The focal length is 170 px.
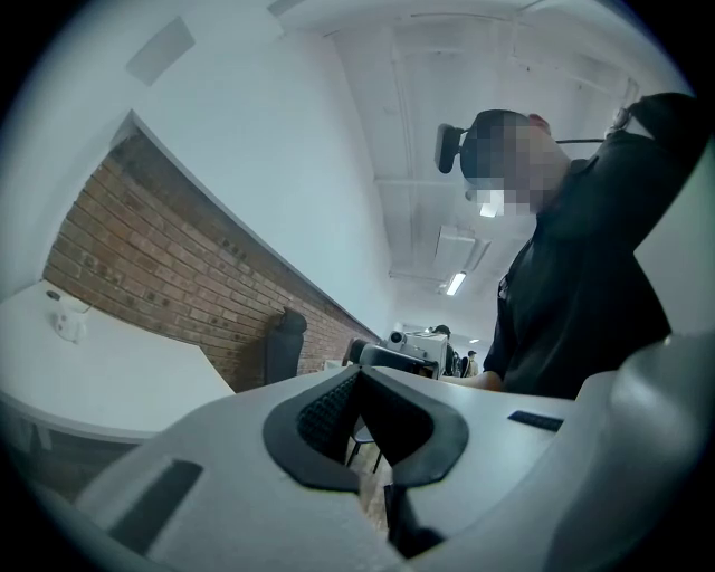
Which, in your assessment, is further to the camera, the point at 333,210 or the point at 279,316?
the point at 333,210

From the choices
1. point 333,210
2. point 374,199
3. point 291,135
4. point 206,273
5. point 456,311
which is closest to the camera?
point 206,273

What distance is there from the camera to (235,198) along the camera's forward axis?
2.130ft

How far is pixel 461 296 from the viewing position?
4.294 metres

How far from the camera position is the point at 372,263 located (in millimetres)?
2707

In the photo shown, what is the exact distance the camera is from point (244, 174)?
649 mm

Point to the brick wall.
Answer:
(168, 279)

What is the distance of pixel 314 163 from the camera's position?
3.532 feet

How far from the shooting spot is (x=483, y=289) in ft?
12.105

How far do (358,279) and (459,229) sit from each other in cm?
177.5

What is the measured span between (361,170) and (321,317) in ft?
5.851

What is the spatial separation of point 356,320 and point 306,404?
8.295 ft

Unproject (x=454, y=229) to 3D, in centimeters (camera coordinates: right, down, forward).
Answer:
(150.7, -85.0, 235.2)

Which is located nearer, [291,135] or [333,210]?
[291,135]

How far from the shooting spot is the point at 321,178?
118.7cm

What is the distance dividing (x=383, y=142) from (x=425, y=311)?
4.138 m

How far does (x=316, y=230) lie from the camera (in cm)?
128.0

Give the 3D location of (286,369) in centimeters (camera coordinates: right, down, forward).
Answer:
(-51.6, 62.3, 109.8)
